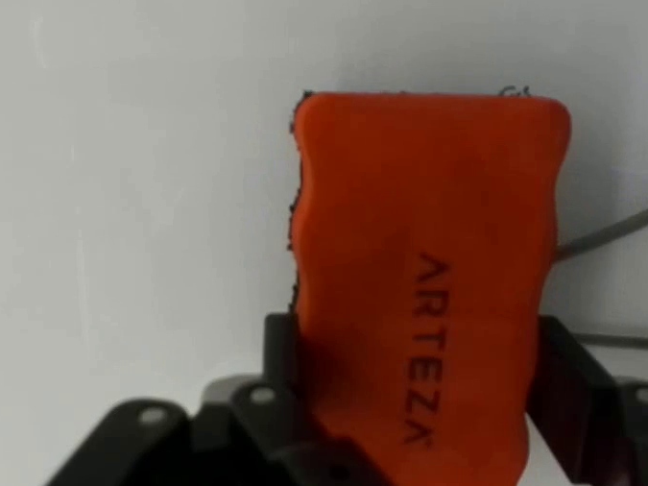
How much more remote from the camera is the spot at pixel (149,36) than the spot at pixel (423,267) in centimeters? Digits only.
3.7
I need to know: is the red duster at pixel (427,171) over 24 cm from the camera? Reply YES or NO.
NO
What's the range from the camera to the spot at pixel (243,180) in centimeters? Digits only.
19.3
